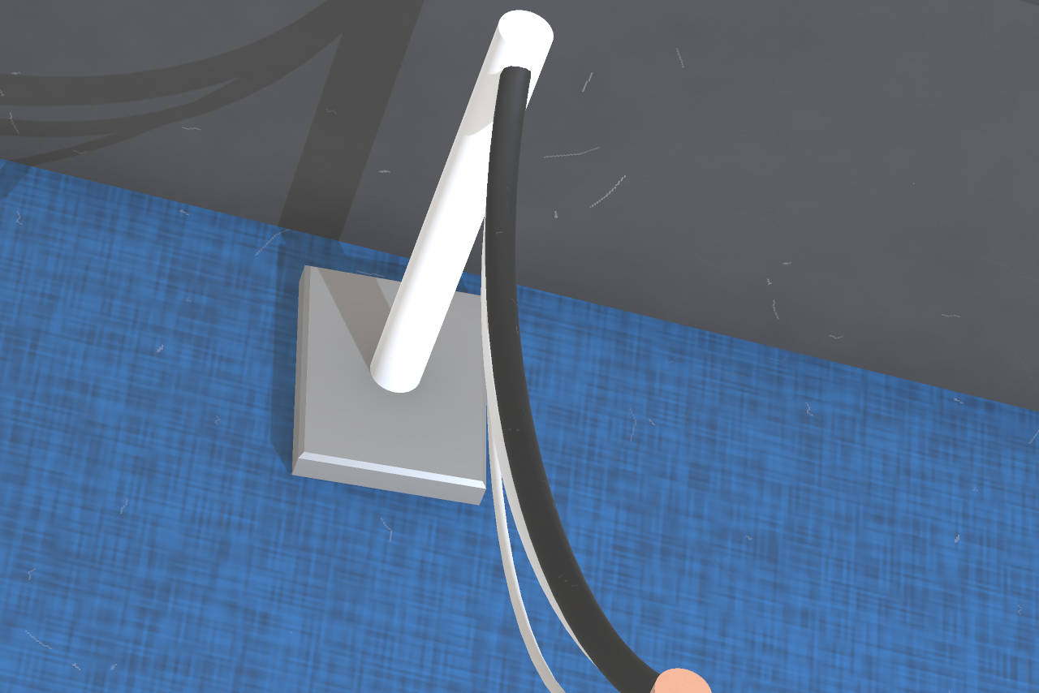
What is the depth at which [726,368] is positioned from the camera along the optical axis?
71.54 inches

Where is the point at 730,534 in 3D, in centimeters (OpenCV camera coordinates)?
(8.7, 7.7, 175.9)

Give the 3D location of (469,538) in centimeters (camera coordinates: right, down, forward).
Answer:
(-2.0, 7.7, 172.1)

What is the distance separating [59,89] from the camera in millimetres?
1751

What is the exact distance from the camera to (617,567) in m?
1.73

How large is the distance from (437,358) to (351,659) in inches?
5.98

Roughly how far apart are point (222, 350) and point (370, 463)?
0.09m

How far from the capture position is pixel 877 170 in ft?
5.73

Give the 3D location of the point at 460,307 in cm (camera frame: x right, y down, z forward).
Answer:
(-2.4, -1.6, 177.9)

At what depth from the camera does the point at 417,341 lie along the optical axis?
1716 mm

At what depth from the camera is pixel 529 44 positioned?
1593 mm

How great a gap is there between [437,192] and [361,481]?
13.1cm

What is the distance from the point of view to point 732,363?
182.0 centimetres

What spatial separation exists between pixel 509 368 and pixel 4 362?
0.28 meters

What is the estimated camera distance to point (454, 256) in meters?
1.68

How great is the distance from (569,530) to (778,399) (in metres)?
0.13

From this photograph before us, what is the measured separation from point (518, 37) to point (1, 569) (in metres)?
0.29

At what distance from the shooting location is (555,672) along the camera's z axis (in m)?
1.69
